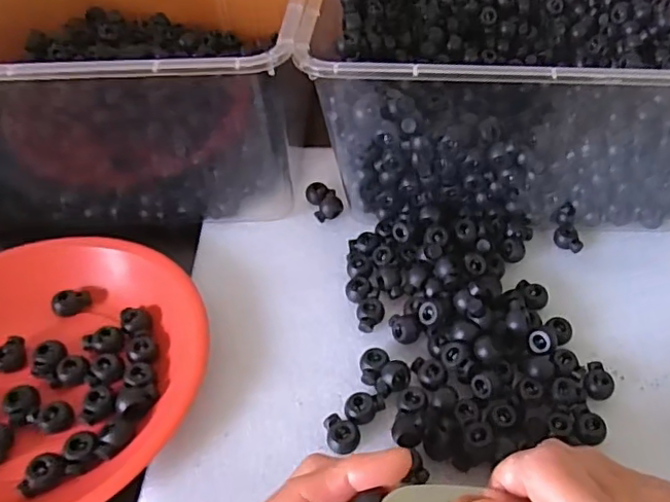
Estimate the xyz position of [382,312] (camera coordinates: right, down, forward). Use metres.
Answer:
(0.032, 0.039, 0.381)

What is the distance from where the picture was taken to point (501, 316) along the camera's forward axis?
0.355m

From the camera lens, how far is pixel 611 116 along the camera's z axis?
38.2 centimetres

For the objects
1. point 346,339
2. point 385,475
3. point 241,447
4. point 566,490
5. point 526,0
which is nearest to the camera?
point 566,490

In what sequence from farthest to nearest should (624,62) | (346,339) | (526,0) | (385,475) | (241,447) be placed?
(526,0) → (624,62) → (346,339) → (241,447) → (385,475)

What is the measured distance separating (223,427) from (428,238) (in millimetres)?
173

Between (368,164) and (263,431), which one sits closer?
(263,431)

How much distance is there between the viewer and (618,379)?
341 millimetres

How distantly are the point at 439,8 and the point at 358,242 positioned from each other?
21.5 centimetres

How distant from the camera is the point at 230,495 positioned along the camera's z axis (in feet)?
1.059

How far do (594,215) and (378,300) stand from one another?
0.569 ft

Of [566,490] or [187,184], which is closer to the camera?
[566,490]

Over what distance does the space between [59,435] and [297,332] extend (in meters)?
0.142

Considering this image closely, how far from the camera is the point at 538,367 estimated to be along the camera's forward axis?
1.103ft

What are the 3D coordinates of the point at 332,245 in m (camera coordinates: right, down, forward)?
(0.000, -0.004, 0.434)

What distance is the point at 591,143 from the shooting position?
361 mm

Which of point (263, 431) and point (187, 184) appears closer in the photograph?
point (263, 431)

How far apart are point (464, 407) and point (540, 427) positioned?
4.3 centimetres

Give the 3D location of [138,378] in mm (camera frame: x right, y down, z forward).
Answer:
(-113, 75, 372)

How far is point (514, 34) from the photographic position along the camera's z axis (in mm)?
481

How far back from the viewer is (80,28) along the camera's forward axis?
1.914 feet

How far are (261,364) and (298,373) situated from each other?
0.025 metres

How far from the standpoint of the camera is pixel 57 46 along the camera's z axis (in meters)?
0.534
